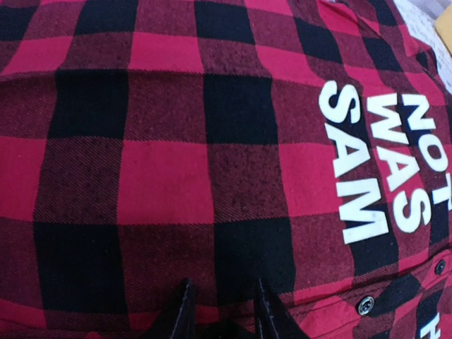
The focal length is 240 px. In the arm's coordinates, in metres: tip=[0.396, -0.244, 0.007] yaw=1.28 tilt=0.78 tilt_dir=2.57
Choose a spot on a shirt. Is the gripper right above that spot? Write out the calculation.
Shirt: pixel (227, 145)
Where the gripper would land: (223, 287)
Gap right in the image ≈ 0.001 m
Gap up in the image ≈ 0.065 m
Image right, in the arm's axes = (cos(yaw), sin(yaw)) = (cos(1.28), sin(1.28)) = (0.287, 0.958)
Image up, in the arm's axes = (-sin(yaw), cos(yaw)) = (-0.958, 0.287)
Move = gap right × image right + gap up × image up = 0.001 × (0.287, 0.958) + 0.065 × (-0.958, 0.287) = (-0.062, 0.020) m
New position = tip + move = (0.396, -0.244) + (-0.062, 0.020) = (0.334, -0.224) m
Length of the move = √((-0.062)² + 0.020²) = 0.065 m
Lined up (within 0.02 m)? 0.065 ≥ 0.02, so no
